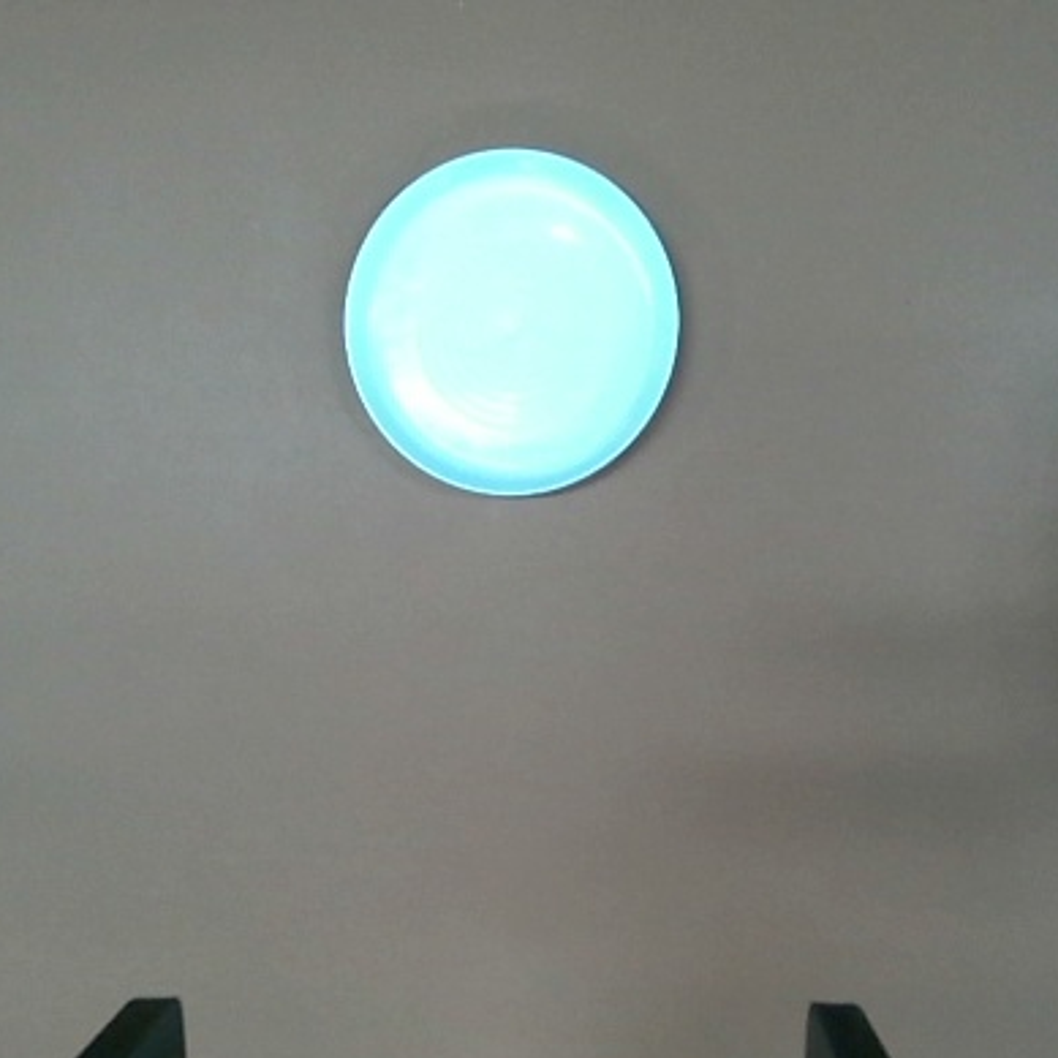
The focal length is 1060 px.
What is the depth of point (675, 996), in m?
0.654
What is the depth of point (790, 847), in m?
0.635
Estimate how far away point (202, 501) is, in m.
0.622
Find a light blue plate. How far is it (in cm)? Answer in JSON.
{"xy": [512, 297], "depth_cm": 58.7}
